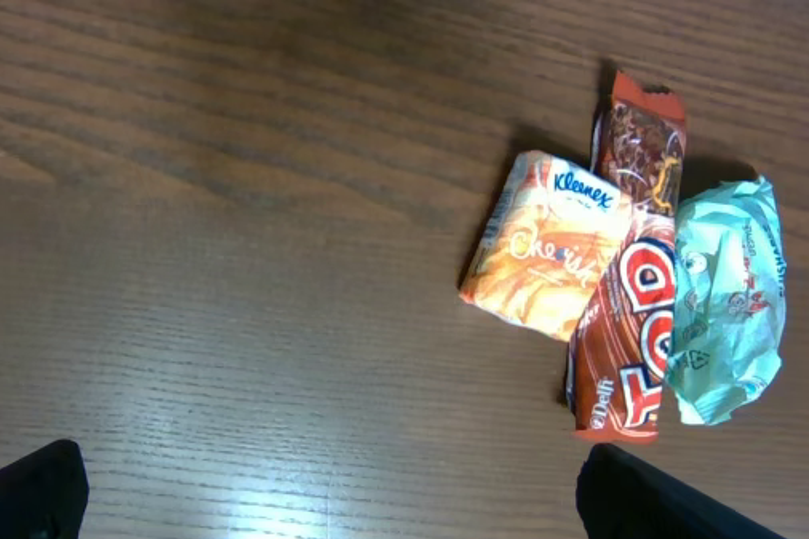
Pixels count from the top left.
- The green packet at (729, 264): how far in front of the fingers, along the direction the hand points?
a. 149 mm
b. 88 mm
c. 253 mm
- a
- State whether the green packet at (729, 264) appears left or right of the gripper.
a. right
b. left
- a
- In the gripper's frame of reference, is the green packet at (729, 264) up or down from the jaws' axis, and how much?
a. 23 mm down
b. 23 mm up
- a
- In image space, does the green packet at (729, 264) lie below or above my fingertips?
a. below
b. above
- b
